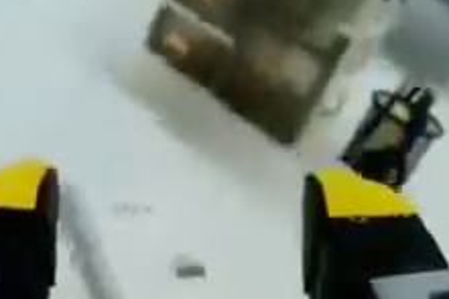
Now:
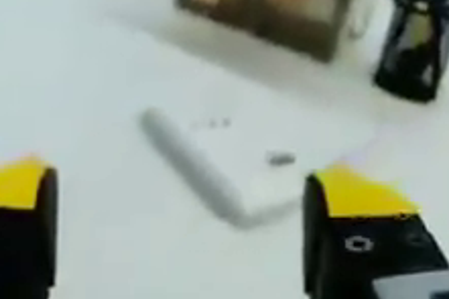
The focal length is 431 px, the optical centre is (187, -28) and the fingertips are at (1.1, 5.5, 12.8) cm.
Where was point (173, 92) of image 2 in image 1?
[107, 154]
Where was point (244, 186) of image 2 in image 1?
[137, 296]
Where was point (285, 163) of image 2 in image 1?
[192, 275]
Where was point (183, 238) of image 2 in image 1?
out of view
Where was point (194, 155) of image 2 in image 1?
[95, 242]
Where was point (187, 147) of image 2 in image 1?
[91, 231]
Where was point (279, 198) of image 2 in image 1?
out of view
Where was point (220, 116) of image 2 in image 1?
[140, 201]
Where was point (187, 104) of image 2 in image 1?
[114, 175]
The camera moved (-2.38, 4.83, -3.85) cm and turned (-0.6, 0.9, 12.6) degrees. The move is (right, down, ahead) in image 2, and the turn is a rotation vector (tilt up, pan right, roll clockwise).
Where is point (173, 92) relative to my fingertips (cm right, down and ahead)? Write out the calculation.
Match in image 1: (107, 154)
Lens distortion: too large to triangulate
Depth by eye ≈ 34.3 cm
Right of the camera ≈ -1.1 cm
Down from the camera ≈ 9.8 cm
Offset = (right, down, depth) − fingertips = (-1.1, 9.8, 34.3) − (1.1, 5.5, 12.8) = (-2.2, 4.3, 21.5) cm
Between the fingers? no
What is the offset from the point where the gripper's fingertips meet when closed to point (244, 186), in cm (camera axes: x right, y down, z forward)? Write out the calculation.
Match in image 1: (137, 296)
Lens distortion: too large to triangulate
Depth by eye ≈ 21.5 cm
Right of the camera ≈ 3.2 cm
Down from the camera ≈ 11.7 cm
Offset = (right, down, depth) − fingertips = (3.2, 11.7, 21.5) − (1.1, 5.5, 12.8) = (2.1, 6.2, 8.7) cm
Between the fingers? no
